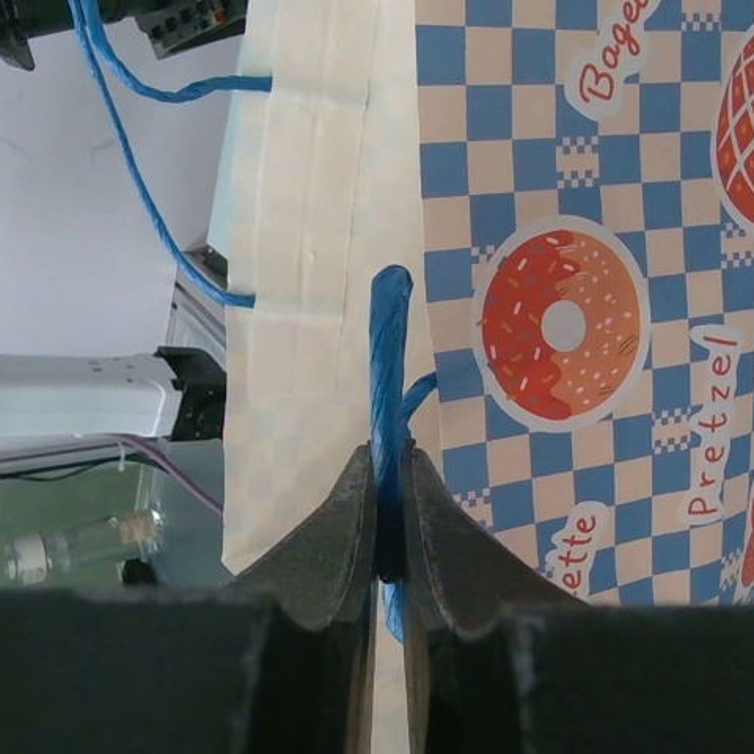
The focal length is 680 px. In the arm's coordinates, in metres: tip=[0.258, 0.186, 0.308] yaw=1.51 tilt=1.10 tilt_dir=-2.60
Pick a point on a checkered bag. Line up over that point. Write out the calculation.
Checkered bag: pixel (668, 140)
Where the gripper would land: (479, 439)
Offset right in the image ≈ 0.020 m
Offset up in the image ≈ 0.079 m
Image right, in the arm's axes = (cos(yaw), sin(yaw)) = (cos(1.51), sin(1.51)) = (0.061, 0.998)
Image up, in the arm's axes = (-sin(yaw), cos(yaw)) = (-0.998, 0.061)
Move = offset right · image right + offset up · image up = 0.020 · (0.061, 0.998) + 0.079 · (-0.998, 0.061) = (-0.078, 0.025) m
Goal = tip + move = (0.258, 0.186) + (-0.078, 0.025) = (0.180, 0.211) m
Distance to move = √((-0.078)² + 0.025²) = 0.082 m
Lined up to begin with (within 0.02 m)? 0.082 ≥ 0.02, so no
